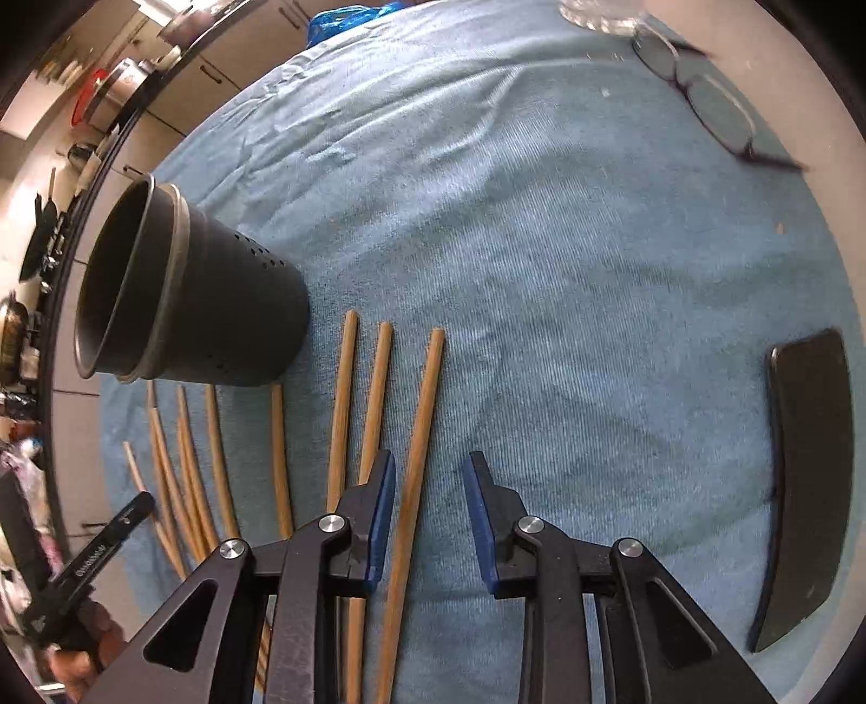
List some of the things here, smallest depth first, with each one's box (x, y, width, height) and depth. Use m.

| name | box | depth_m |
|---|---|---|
| wooden chopstick | [376, 328, 69, 376] | 0.127 |
| wooden chopstick | [326, 310, 32, 203] | 0.140 |
| wooden chopstick | [271, 382, 22, 157] | 0.149 |
| wooden chopstick | [205, 384, 35, 155] | 0.158 |
| wooden chopstick | [176, 384, 43, 168] | 0.169 |
| wooden chopstick | [146, 380, 36, 176] | 0.182 |

